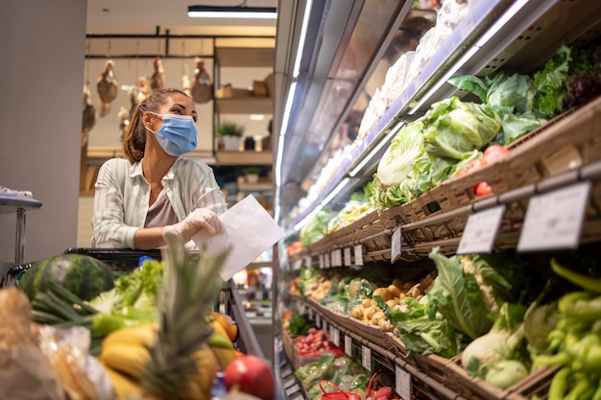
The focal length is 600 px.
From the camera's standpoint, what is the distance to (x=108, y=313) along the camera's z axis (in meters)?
1.37

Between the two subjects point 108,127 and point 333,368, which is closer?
point 333,368

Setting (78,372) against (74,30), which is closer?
(78,372)

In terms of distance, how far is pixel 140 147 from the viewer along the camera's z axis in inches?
118

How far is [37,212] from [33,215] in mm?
43

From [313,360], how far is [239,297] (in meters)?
2.62

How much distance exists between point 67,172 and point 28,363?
330 centimetres

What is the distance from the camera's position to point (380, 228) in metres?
2.65

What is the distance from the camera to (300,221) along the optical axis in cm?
579

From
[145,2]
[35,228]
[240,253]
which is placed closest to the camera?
[240,253]

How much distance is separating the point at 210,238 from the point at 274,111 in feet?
12.8

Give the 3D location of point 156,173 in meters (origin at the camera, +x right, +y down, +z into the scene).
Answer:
(-0.69, -0.13, 2.84)

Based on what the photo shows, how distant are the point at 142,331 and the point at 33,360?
0.22 metres

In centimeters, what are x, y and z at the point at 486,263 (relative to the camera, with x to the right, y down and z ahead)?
(53, 18, 171)

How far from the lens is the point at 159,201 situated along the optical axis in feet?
9.11

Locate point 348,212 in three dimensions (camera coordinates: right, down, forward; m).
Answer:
(0.33, 0.08, 4.04)

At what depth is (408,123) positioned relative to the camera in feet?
8.95

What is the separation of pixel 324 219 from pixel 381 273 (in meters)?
2.07

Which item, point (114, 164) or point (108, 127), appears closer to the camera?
point (114, 164)

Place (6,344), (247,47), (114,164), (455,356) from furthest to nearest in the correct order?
(247,47) > (114,164) > (455,356) > (6,344)

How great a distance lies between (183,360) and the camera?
1.06 m

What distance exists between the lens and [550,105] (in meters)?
1.80

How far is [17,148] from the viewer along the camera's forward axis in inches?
148
